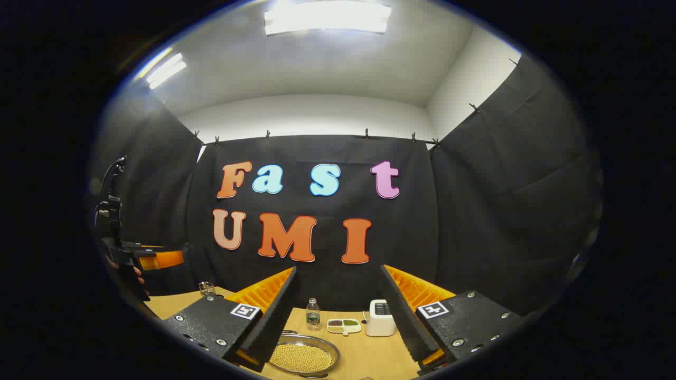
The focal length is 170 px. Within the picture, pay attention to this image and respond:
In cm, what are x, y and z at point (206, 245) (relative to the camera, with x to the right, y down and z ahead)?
(-77.5, 26.9, 81.7)

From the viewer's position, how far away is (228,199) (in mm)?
935

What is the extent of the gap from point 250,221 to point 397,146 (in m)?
1.049

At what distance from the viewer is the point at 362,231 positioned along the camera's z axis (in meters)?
0.893

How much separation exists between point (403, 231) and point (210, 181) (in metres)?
1.218

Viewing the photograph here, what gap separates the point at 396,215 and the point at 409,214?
0.245ft

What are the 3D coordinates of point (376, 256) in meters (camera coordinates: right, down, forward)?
(0.227, 0.302, 0.883)

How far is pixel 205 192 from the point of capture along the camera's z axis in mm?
863

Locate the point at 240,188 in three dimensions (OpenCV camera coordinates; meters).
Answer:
(-0.574, -0.125, 0.957)

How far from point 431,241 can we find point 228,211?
122.2 cm

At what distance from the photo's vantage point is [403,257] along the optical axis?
877 millimetres

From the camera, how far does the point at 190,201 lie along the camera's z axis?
31.46 inches

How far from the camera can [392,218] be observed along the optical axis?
91.6cm

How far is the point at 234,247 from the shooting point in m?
0.899

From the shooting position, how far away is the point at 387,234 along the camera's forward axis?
903mm

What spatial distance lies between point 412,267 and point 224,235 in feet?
3.682

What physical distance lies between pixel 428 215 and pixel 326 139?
804mm

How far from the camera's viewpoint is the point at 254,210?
94.0 cm
